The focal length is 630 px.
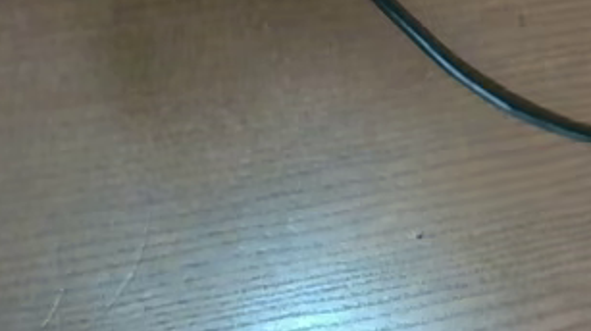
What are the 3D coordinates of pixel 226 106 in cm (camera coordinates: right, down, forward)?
(-2.2, -1.9, 20.8)

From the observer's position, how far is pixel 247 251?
0.704 ft

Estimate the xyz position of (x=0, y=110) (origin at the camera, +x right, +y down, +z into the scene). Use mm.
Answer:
(-89, -16, 202)

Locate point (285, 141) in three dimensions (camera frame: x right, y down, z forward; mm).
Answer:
(-3, -8, 212)

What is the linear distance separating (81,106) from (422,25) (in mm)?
114

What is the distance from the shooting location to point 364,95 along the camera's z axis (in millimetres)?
213

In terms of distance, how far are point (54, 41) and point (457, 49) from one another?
0.426 feet

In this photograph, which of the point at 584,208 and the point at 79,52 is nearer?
the point at 79,52

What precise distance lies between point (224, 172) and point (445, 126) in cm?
7.8

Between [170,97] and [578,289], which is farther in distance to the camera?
[578,289]

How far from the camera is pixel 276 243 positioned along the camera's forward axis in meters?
0.215

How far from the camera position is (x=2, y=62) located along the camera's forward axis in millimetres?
200

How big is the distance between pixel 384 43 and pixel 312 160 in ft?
0.152

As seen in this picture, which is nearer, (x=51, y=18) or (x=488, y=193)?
(x=51, y=18)

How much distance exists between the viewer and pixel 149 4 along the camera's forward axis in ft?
0.665

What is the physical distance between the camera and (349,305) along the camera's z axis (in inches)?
8.67

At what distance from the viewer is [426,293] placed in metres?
0.223

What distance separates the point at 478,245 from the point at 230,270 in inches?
3.52

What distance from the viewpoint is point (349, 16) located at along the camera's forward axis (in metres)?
0.209

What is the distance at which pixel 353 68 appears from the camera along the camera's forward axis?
21.1cm

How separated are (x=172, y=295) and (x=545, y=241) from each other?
0.447 ft
